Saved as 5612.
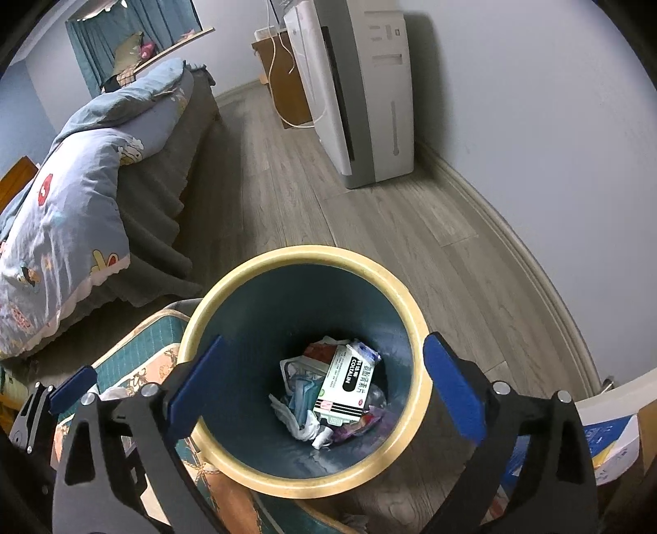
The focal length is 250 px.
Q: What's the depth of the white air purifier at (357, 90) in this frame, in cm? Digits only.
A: 49.8
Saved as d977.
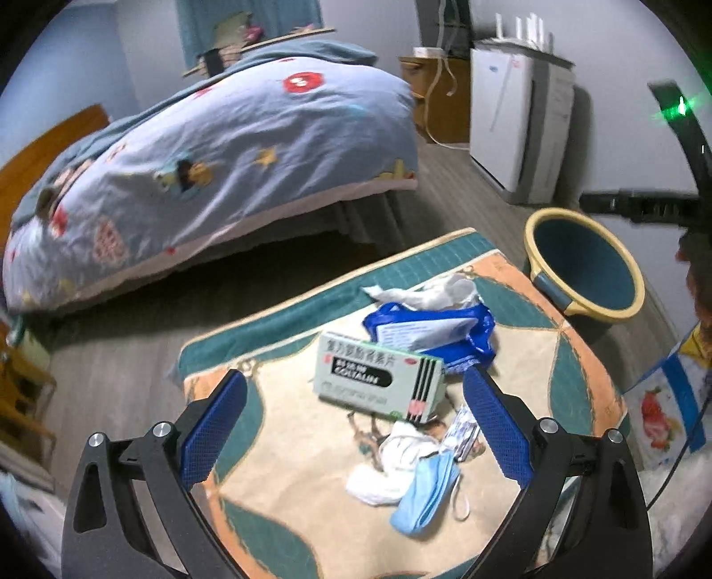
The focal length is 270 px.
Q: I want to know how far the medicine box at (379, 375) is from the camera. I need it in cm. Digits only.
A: 26.3
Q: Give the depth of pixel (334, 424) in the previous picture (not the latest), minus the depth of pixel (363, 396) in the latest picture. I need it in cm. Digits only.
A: 4.8
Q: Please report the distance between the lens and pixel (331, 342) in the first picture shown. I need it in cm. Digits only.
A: 41.9
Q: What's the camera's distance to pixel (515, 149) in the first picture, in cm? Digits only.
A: 34.8
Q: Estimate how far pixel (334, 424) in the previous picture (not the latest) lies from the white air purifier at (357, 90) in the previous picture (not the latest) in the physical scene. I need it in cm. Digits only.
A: 68.5
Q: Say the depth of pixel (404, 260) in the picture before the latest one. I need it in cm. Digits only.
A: 56.5
